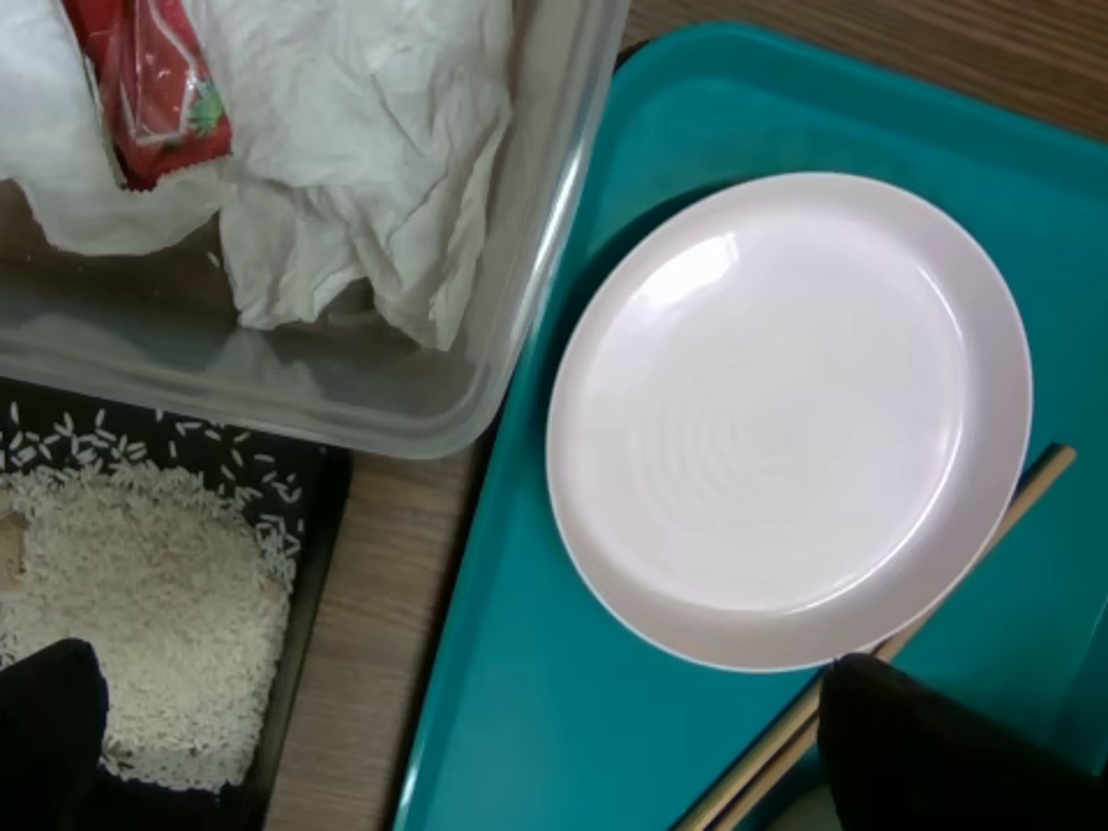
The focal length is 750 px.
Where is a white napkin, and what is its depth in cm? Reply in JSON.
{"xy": [363, 91], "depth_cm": 22.7}
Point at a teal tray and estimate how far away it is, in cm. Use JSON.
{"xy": [585, 730], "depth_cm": 31.3}
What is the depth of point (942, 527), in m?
0.304
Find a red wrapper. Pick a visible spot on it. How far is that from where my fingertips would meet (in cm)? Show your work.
Where the fingertips would meet: pixel (458, 682), depth ≈ 9.5 cm
Red wrapper: pixel (165, 111), depth ≈ 21.7 cm
Forward = object depth - fingertip depth = 21.7 - 9.5 = 12.2 cm
Right of the fingertips ≈ -8.7 cm
Down from the fingertips ≈ -12.3 cm
Total distance = sqrt(forward^2 + right^2 + down^2) = sqrt(12.2^2 + (-8.7)^2 + (-12.3)^2) = 19.4 cm
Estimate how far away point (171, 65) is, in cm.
21.7
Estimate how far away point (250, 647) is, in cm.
28.8
